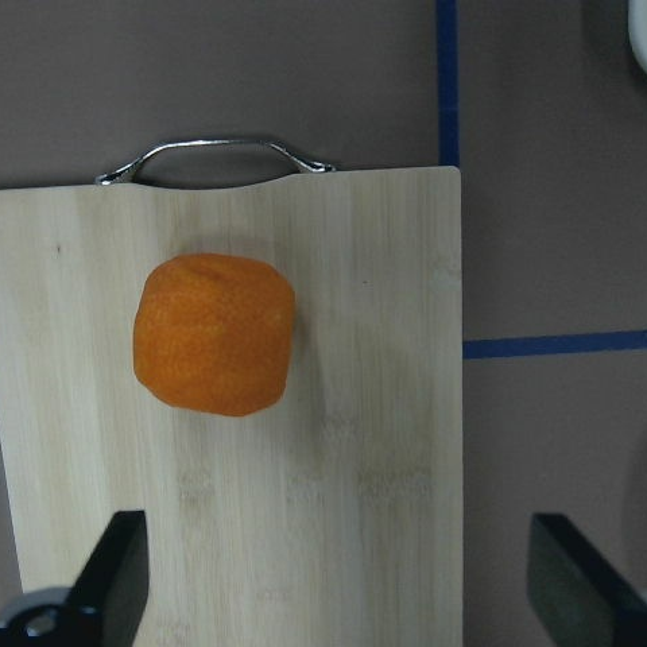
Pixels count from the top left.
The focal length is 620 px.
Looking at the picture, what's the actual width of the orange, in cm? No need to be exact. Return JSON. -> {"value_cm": 7}
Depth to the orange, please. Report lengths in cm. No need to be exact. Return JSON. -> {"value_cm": 25}
